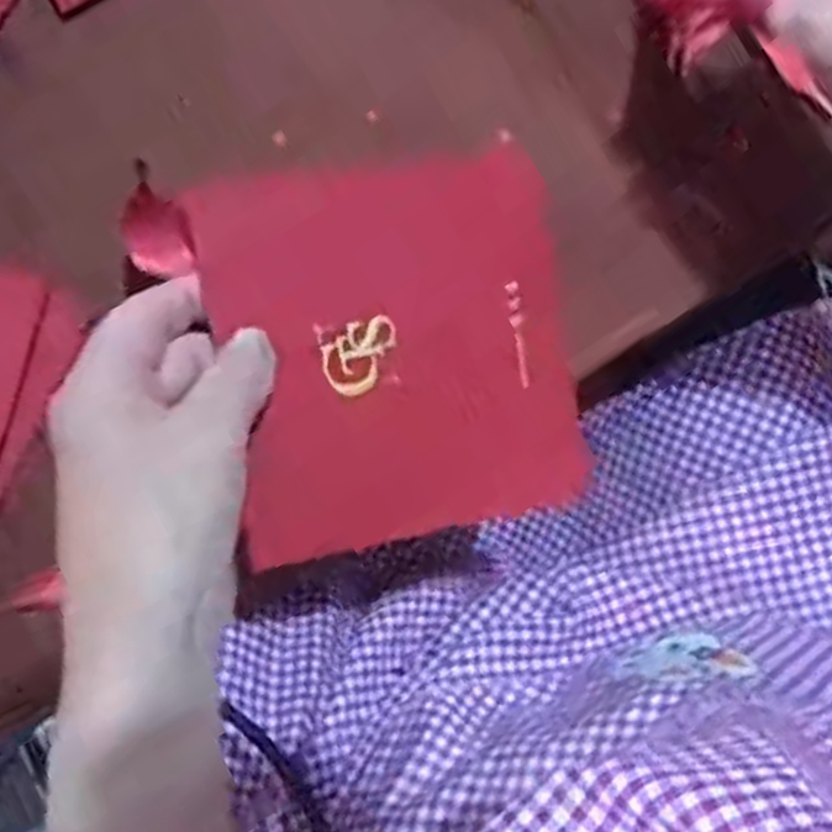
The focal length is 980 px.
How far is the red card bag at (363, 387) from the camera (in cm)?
37.0
